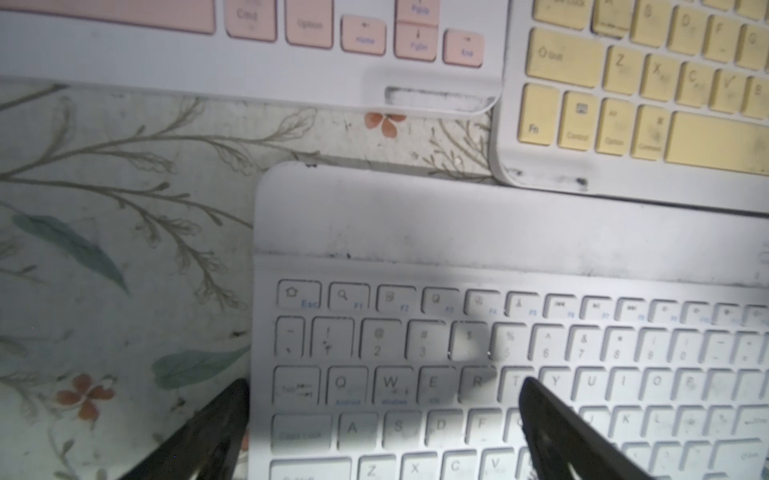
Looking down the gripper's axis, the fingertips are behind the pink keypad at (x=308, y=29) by 4.0 centimetres.
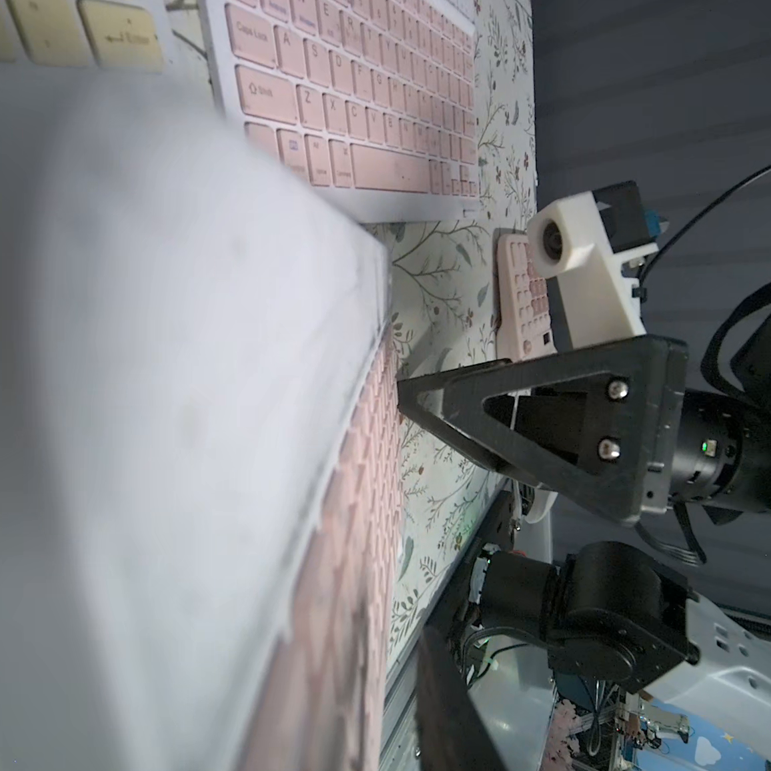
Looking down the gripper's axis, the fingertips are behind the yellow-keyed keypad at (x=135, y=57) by 9.4 centimetres.
